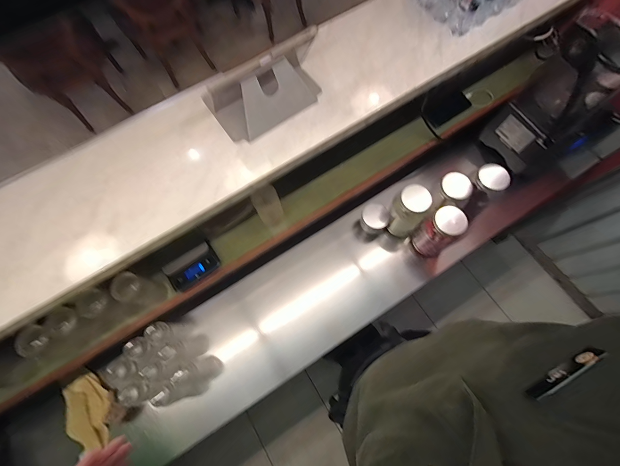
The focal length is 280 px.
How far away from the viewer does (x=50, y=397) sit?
1.116 meters

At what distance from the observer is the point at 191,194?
0.647 m

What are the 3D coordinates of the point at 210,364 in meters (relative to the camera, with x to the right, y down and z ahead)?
(-0.339, 0.447, 0.966)

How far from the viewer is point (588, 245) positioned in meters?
1.476

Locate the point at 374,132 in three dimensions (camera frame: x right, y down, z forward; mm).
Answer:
(212, -328, 930)

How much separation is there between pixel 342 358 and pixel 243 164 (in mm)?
1403

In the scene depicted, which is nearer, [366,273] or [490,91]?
[490,91]

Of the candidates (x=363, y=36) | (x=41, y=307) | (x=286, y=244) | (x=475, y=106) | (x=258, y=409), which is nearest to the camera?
(x=41, y=307)

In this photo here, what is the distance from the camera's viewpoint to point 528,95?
92.3cm

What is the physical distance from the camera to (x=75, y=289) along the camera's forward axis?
1.934 ft

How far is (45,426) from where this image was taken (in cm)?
104.0

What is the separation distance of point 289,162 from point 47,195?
0.581 metres

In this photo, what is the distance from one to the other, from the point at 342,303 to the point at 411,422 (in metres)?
1.727

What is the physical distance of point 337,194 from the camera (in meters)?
0.964

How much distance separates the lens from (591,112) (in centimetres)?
100.2

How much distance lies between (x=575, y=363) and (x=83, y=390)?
1215 mm

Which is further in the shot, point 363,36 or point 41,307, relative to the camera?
point 363,36

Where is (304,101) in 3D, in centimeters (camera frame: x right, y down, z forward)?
(-1.3, -32.0, 68.9)

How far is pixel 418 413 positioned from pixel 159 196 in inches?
25.09

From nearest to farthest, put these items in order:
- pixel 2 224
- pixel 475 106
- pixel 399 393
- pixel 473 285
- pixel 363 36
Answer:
pixel 399 393, pixel 2 224, pixel 363 36, pixel 475 106, pixel 473 285

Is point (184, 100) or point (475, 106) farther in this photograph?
point (475, 106)

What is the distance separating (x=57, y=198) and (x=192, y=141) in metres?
0.341

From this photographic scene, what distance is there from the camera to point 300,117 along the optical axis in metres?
0.692
